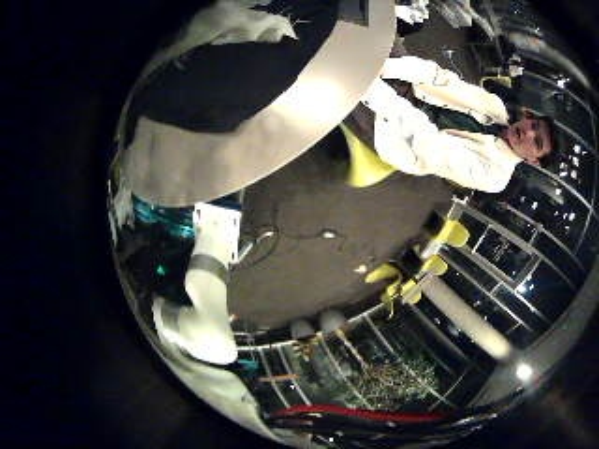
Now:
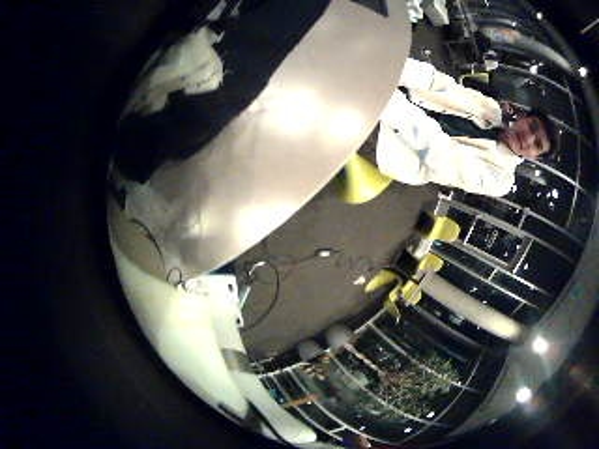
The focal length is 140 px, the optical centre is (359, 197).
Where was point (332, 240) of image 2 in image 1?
[338, 223]
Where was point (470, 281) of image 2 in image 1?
[475, 294]
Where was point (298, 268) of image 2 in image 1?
[302, 244]
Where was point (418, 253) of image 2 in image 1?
[425, 254]
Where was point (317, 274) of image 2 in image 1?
[319, 254]
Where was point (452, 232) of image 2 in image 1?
[460, 238]
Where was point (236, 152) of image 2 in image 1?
[255, 122]
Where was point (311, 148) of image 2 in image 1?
[300, 123]
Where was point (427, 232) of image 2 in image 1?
[436, 234]
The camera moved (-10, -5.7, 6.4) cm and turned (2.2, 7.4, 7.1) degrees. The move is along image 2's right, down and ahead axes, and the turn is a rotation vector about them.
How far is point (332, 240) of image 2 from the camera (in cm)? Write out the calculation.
Same point in image 1: (338, 223)
Lens distortion: small
Corrected for the turn = (338, 223) rotated by (-2.2, -7.4, -7.1) degrees = (323, 233)
Shift in x = 323 - 332 = -9 px, too small to triangulate
Estimated depth ~ 130.2 cm
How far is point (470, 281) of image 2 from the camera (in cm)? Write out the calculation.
Same point in image 1: (475, 294)
Lens distortion: too large to triangulate
Estimated depth ~ 358.7 cm
